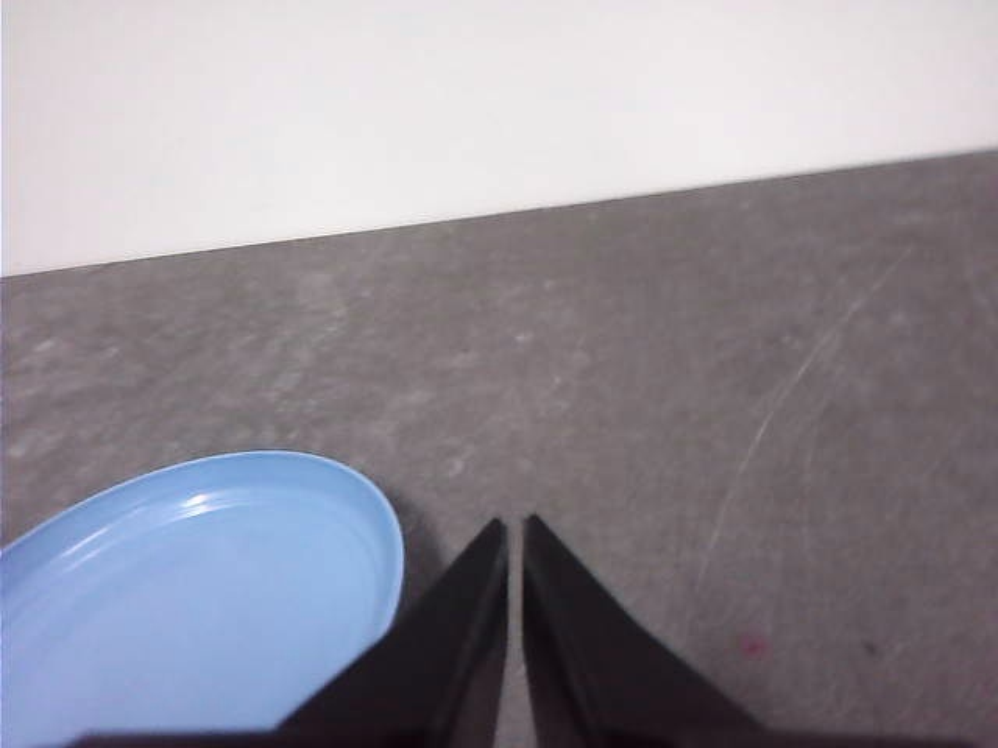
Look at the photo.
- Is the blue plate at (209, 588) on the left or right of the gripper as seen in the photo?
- left
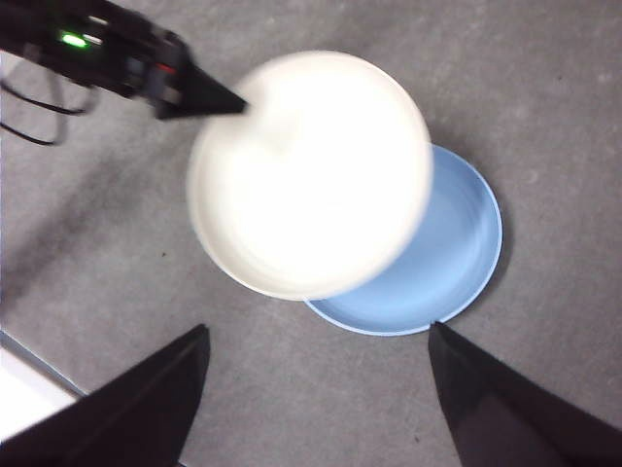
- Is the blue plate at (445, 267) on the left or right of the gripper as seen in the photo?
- right
